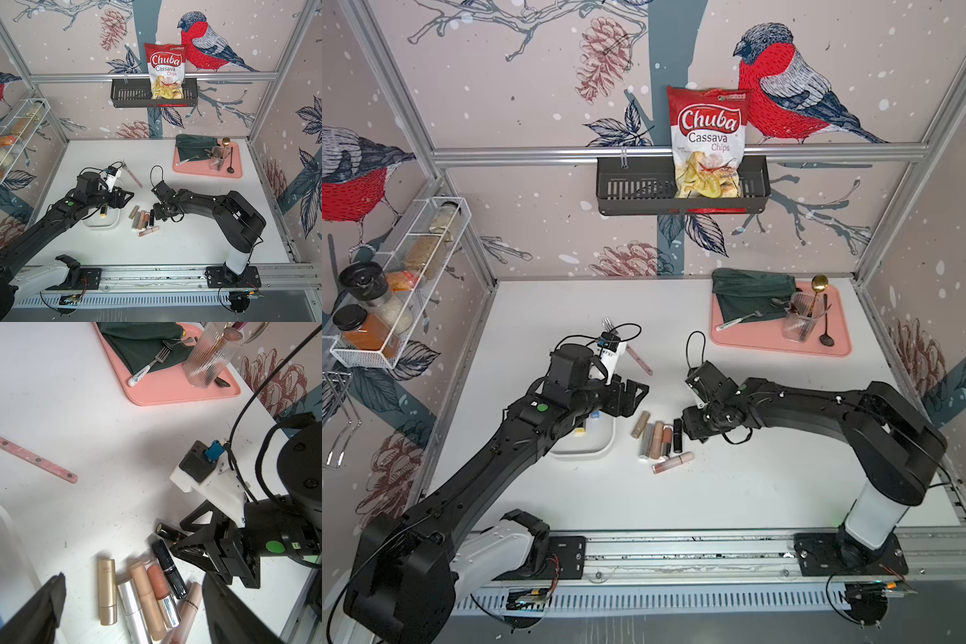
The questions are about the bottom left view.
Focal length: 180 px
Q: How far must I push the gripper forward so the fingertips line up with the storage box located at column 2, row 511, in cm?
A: 7.2 centimetres
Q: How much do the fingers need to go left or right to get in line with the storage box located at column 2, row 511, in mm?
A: Left by 120 millimetres
